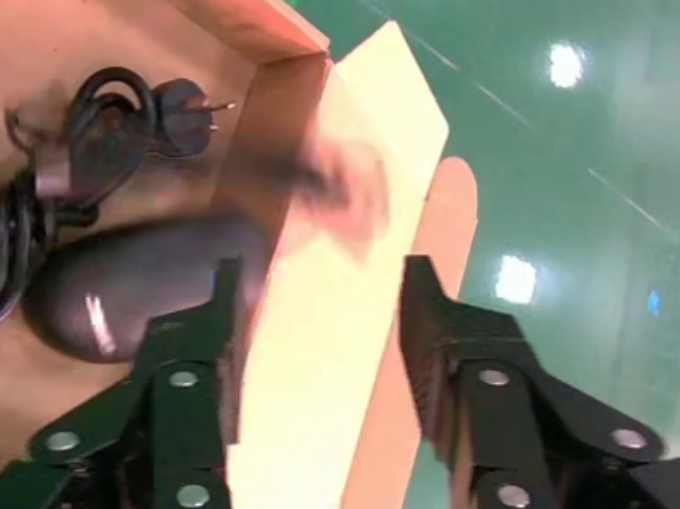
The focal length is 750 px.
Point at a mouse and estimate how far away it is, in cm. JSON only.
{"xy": [135, 287], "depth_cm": 32.2}
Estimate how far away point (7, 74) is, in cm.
30.9
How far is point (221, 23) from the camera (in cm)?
36.9
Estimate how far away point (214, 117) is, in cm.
38.2
